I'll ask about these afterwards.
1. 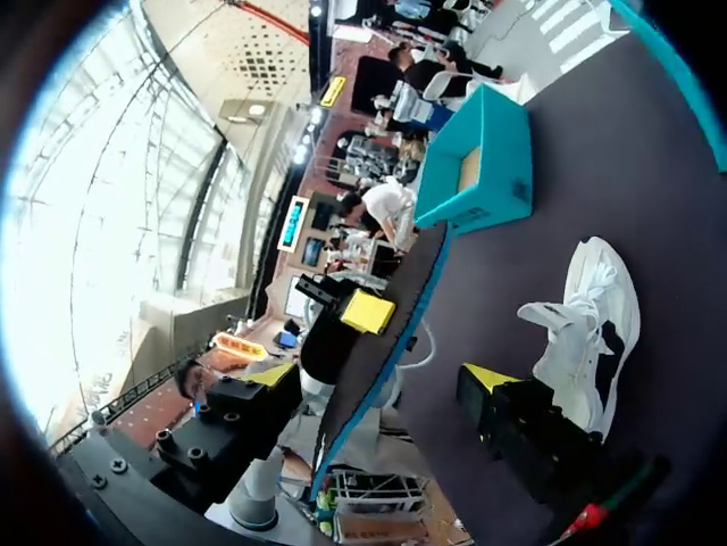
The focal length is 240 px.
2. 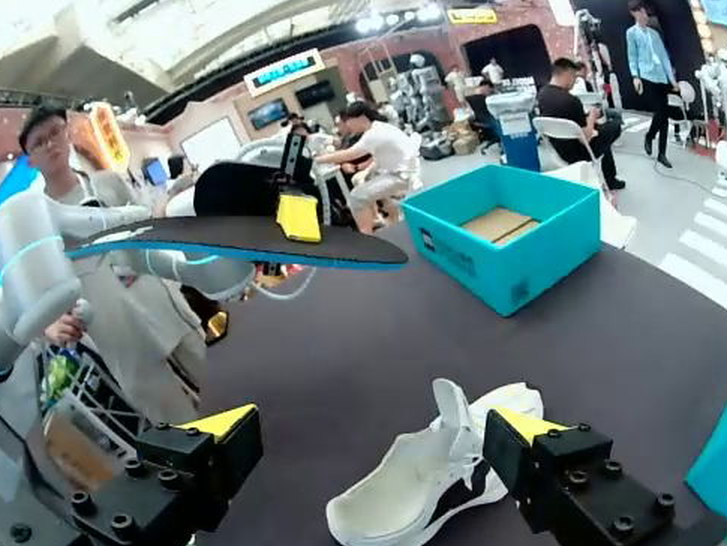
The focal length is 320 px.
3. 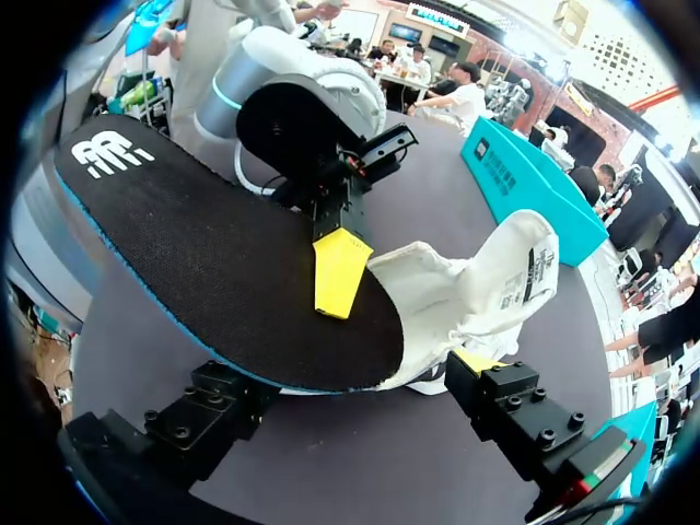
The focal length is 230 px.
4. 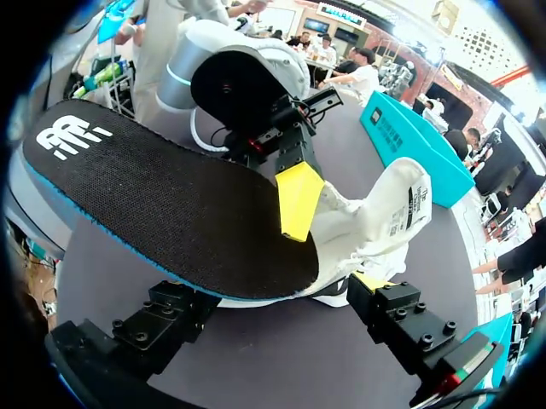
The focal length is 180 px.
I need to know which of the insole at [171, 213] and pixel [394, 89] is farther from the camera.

pixel [394, 89]

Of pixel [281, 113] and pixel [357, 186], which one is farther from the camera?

pixel [357, 186]

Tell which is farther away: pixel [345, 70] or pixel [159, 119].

pixel [345, 70]

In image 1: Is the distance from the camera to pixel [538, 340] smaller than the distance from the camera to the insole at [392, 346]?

Nope

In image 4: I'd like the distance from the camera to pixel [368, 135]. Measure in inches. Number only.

19.9

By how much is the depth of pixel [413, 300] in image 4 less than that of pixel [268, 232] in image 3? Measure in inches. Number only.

1.3

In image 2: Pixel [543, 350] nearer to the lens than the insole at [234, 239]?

Nope

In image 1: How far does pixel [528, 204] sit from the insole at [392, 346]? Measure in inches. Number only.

17.3

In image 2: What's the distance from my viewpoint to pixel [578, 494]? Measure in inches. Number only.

1.8

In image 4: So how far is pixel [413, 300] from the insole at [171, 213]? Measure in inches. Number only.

4.3

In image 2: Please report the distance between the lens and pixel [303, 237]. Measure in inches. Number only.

7.5

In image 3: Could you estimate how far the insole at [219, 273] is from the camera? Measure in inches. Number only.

2.7

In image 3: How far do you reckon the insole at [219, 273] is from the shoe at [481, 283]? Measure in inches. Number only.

6.1

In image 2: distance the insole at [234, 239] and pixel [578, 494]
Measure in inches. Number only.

7.2

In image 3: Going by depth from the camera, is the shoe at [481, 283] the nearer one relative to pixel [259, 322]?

Nope

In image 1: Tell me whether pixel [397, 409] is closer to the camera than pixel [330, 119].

Yep

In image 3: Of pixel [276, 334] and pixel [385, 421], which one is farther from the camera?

pixel [385, 421]

